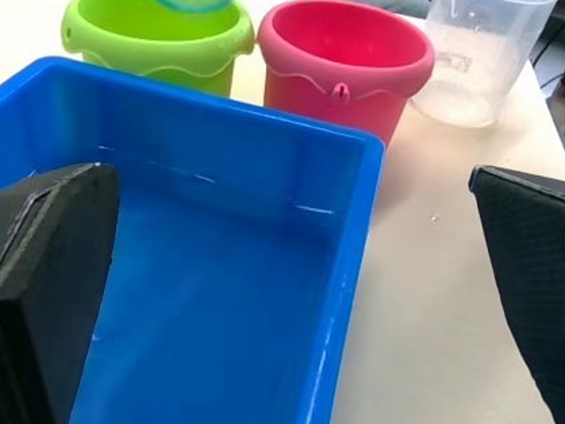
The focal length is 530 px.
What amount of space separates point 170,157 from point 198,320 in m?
0.100

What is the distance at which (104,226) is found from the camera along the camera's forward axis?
0.088 m

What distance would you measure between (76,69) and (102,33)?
0.090 feet

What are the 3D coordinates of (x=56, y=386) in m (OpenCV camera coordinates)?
(-0.029, 0.022, 0.066)

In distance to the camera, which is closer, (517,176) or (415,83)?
(517,176)

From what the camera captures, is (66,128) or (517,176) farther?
(66,128)

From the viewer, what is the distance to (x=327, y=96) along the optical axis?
299 mm

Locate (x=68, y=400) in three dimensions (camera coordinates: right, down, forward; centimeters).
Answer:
(-2.9, 2.5, 7.0)

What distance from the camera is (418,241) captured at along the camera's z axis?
1.069 ft

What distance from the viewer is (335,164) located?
276 millimetres

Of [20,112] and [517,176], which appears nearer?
[517,176]

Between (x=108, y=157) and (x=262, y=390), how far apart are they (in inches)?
6.58

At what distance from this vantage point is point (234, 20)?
344mm

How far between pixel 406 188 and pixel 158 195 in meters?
0.170

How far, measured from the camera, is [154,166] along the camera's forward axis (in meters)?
0.308

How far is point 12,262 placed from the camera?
0.060 metres

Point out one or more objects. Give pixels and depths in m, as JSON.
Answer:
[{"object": "measuring cup", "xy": [483, 42], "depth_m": 0.410}]

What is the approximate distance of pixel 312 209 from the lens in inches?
11.63
